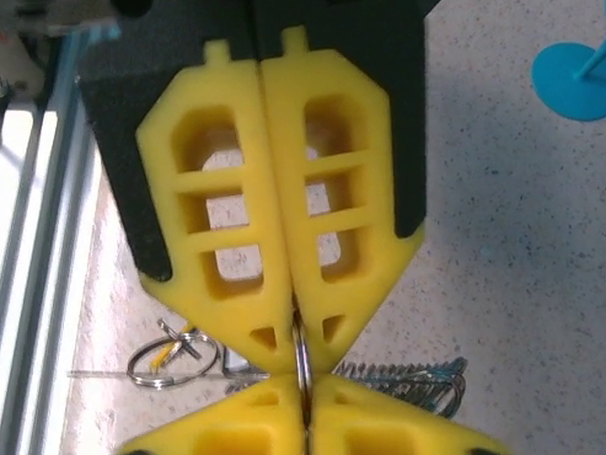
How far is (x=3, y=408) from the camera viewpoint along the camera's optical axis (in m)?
0.302

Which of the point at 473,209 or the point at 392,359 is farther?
the point at 473,209

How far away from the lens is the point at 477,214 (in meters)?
0.353

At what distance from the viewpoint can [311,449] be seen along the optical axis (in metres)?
0.067

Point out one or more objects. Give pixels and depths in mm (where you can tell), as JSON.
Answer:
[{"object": "silvery coiled stretch", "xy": [396, 381], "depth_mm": 306}, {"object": "keyring", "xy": [301, 351]}]

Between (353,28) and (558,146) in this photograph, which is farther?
(558,146)

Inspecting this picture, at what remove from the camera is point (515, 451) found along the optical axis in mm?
304

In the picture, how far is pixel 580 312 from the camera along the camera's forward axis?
33.3 cm

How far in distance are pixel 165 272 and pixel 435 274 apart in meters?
0.283

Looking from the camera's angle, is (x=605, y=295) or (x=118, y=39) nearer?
(x=118, y=39)

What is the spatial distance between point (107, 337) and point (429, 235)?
0.761 feet

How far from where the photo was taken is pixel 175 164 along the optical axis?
7.5 centimetres

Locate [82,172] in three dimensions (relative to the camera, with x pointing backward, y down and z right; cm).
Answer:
(-35.4, -4.1, -16.3)

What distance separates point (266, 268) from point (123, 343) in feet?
0.874

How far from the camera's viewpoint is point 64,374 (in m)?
0.309

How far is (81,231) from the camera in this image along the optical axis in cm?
33.9

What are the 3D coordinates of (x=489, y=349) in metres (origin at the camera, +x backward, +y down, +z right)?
(-0.323, 0.082, 0.125)
